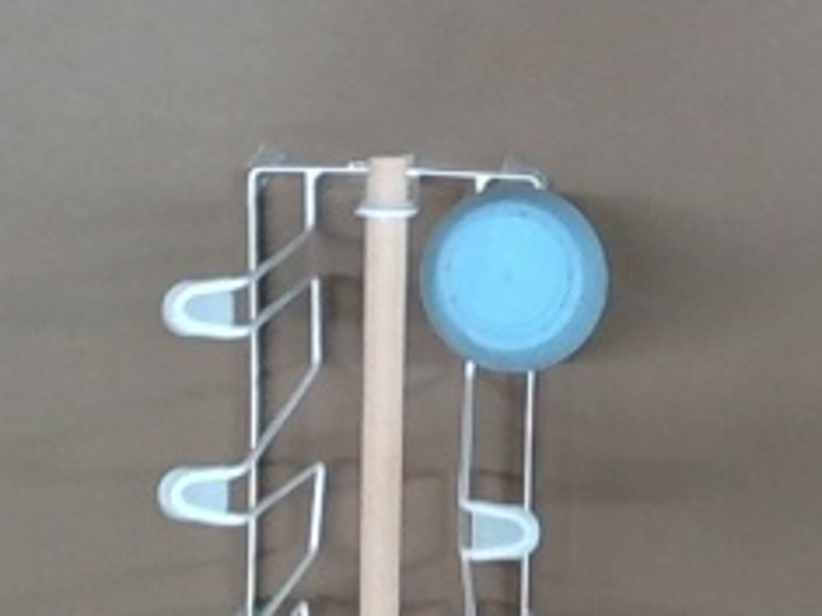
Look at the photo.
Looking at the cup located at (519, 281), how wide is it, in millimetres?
Somewhere near 66 millimetres.

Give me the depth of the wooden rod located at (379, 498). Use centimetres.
That's 46 centimetres.

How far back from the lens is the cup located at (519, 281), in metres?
0.47 metres, roughly.

